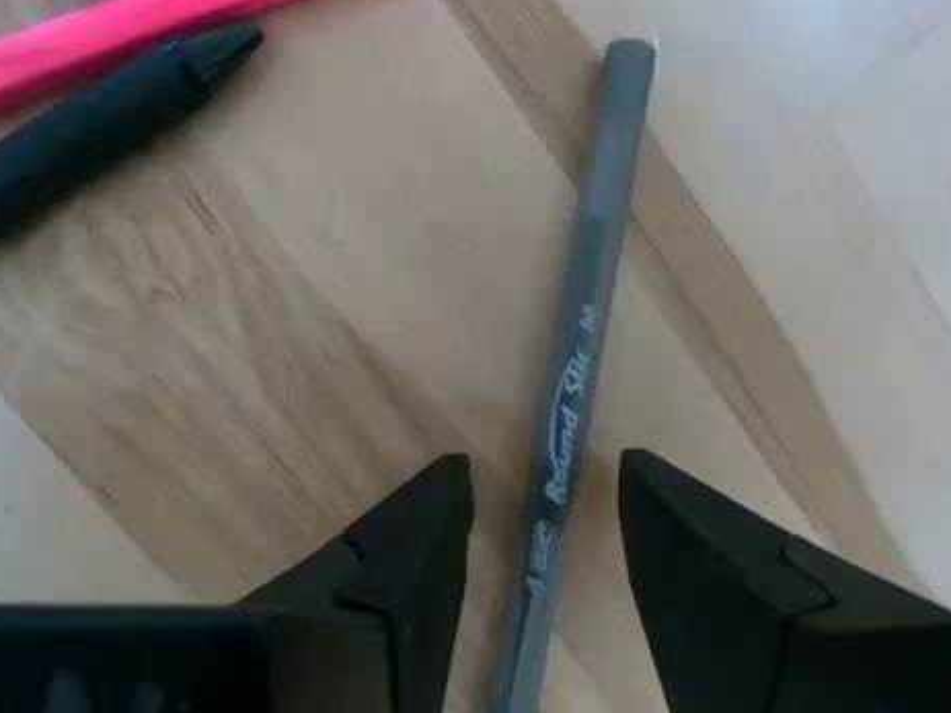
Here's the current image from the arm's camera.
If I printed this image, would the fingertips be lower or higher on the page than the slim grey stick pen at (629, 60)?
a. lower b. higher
a. lower

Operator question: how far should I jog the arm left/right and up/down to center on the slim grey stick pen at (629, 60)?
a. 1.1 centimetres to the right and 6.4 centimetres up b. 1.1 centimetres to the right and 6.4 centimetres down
a. 1.1 centimetres to the right and 6.4 centimetres up

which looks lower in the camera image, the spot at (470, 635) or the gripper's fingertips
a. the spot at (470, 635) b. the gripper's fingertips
a. the spot at (470, 635)

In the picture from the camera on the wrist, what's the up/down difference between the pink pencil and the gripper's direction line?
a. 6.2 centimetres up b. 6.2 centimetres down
a. 6.2 centimetres up

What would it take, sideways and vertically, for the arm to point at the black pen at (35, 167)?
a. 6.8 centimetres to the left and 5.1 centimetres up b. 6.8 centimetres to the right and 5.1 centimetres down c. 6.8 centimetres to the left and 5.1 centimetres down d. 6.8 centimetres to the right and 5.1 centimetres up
a. 6.8 centimetres to the left and 5.1 centimetres up

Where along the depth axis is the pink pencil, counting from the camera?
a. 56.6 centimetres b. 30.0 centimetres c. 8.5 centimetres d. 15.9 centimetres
c. 8.5 centimetres

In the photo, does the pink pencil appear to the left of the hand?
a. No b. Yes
b. Yes

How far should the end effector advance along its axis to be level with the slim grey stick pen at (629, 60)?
0.9 centimetres.

